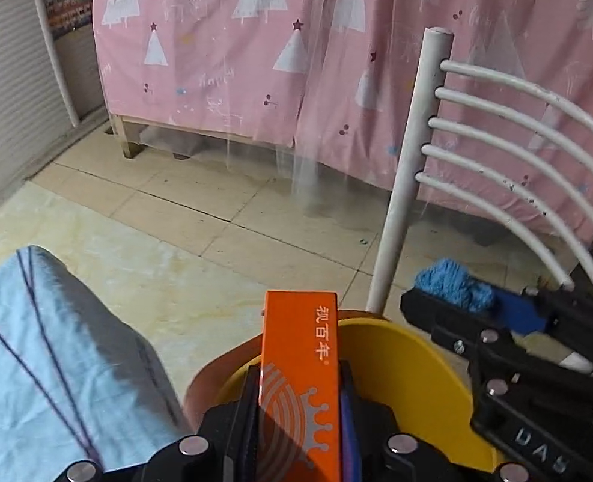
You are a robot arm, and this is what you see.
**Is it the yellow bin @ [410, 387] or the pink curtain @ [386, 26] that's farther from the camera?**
It's the pink curtain.

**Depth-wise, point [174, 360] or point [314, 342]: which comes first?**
Looks like point [314, 342].

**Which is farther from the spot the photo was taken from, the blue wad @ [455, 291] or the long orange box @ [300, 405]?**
I'd go with the blue wad.

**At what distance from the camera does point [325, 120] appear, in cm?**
Its depth is about 109.1 centimetres.

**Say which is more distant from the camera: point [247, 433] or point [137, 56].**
Point [137, 56], I'd say.

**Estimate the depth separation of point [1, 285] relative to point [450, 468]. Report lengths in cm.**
Point [1, 285] is 14.2 centimetres farther back.

